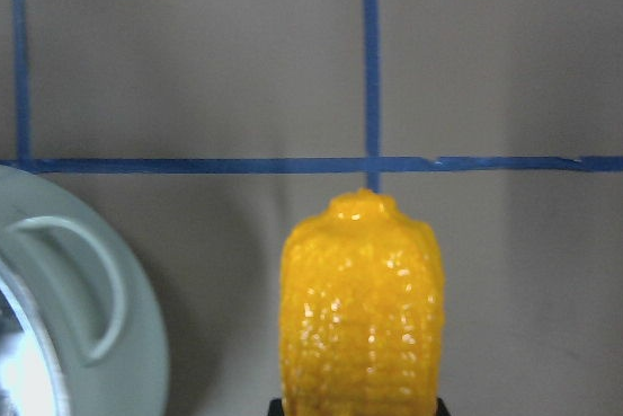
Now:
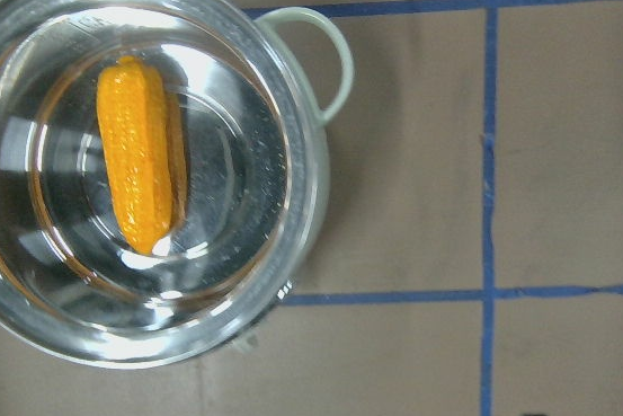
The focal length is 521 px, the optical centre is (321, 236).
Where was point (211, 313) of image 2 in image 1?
out of view
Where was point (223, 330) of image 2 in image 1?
out of view
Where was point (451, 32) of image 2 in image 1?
[323, 197]
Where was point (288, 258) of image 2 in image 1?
out of view
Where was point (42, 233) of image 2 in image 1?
out of view
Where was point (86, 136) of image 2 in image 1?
out of view
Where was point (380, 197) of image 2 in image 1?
[236, 384]
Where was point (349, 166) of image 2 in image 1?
[201, 345]
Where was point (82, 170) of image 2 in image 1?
out of view
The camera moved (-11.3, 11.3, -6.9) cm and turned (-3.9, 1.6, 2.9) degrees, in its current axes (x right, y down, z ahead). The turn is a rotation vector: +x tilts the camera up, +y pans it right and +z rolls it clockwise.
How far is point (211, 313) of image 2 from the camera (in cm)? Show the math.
In image 1: out of view, so can't triangulate
Depth by eye ≈ 32.3 cm
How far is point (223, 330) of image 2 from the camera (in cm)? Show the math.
In image 1: out of view, so can't triangulate
Depth by eye ≈ 31.7 cm
